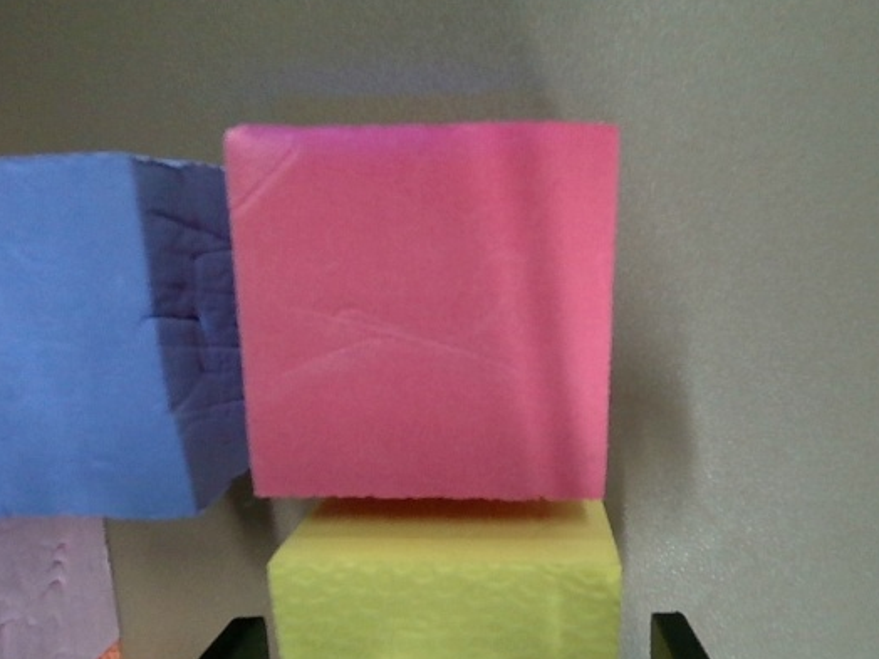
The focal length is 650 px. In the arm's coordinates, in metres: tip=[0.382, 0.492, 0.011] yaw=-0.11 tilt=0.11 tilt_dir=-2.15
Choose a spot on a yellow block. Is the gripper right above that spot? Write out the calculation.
Yellow block: pixel (442, 651)
Where the gripper would land: (461, 622)
Gap right in the image ~ 0.003 m
Gap up in the image ~ 0.027 m (measured parallel to the ground, though from here the point appears below the landing spot)
Image right, in the arm's axes = (cos(yaw), sin(yaw)) = (cos(-0.11), sin(-0.11)) = (0.994, -0.110)
Image up, in the arm's axes = (-sin(yaw), cos(yaw)) = (0.110, 0.994)
Move = gap right * image right + gap up * image up = 0.003 * (0.994, -0.110) + 0.027 * (0.110, 0.994) = (0.006, 0.027) m
Goal = tip + move = (0.382, 0.492) + (0.006, 0.027) = (0.388, 0.519) m
Length of the move = sqrt(0.006**2 + 0.027**2) = 0.028 m
Lined up (within 0.02 m)? 0.028 >= 0.02, so no
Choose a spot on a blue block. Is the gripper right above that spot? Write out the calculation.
Blue block: pixel (71, 332)
Where the gripper would land: (461, 622)
Gap right in the image ~ -0.055 m
Gap up in the image ~ 0.080 m
Image right, in the arm's axes = (cos(yaw), sin(yaw)) = (cos(-0.11), sin(-0.11)) = (0.994, -0.110)
Image up, in the arm's axes = (-sin(yaw), cos(yaw)) = (0.110, 0.994)
Move = gap right * image right + gap up * image up = -0.055 * (0.994, -0.110) + 0.080 * (0.110, 0.994) = (-0.046, 0.086) m
Goal = tip + move = (0.382, 0.492) + (-0.046, 0.086) = (0.336, 0.578) m
Length of the move = sqrt((-0.046)**2 + 0.086**2) = 0.098 m
Lined up (within 0.02 m)? 0.098 >= 0.02, so no
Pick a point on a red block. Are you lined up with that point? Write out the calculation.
Red block: pixel (425, 309)
Where the gripper would land: (461, 622)
Gap right in the image ~ 0.002 m
Gap up in the image ~ 0.084 m
Image right, in the arm's axes = (cos(yaw), sin(yaw)) = (cos(-0.11), sin(-0.11)) = (0.994, -0.110)
Image up, in the arm's axes = (-sin(yaw), cos(yaw)) = (0.110, 0.994)
Move = gap right * image right + gap up * image up = 0.002 * (0.994, -0.110) + 0.084 * (0.110, 0.994) = (0.011, 0.083) m
Goal = tip + move = (0.382, 0.492) + (0.011, 0.083) = (0.393, 0.575) m
Length of the move = sqrt(0.011**2 + 0.083**2) = 0.084 m
Lined up (within 0.02 m)? 0.084 >= 0.02, so no
